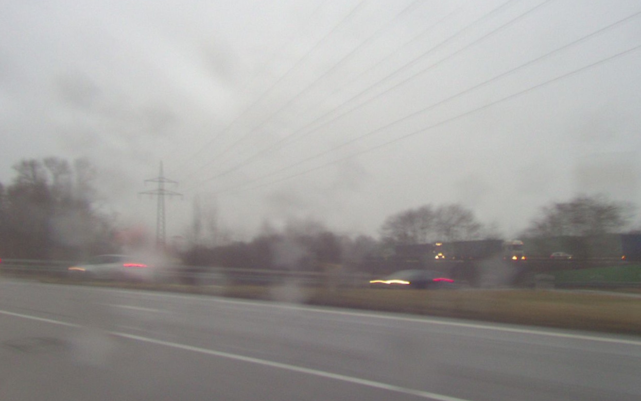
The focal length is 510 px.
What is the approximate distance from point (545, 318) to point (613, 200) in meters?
2.30

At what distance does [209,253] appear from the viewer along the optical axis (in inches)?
1554

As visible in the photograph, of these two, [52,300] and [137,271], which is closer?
[52,300]

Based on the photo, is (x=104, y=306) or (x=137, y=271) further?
(x=137, y=271)

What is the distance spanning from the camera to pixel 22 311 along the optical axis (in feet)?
41.4

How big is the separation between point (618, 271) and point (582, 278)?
881cm

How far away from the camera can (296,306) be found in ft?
40.8

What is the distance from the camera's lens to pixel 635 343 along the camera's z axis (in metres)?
7.44

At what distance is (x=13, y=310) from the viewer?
12.6 metres

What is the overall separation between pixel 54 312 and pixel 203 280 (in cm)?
1964

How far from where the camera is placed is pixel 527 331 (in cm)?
887

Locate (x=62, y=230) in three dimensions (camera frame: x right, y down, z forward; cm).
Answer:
(-2719, 310, 5396)

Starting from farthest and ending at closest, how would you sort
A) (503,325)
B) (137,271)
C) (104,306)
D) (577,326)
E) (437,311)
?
(137,271) > (104,306) > (437,311) > (503,325) > (577,326)

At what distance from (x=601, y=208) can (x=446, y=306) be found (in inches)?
151

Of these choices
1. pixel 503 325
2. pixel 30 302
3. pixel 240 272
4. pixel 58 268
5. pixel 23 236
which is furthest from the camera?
pixel 23 236

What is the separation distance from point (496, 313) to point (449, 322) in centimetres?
100

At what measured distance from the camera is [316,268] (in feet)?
126

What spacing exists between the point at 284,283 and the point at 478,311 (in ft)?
73.7

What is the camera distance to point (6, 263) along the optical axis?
19403mm

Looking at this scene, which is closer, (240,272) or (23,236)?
(240,272)

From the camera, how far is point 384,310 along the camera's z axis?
11.1 m

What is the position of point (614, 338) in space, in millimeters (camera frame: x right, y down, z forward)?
(4561, 2085, 7859)

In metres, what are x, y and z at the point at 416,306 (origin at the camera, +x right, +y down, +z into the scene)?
(2.19, 2.36, 11.63)
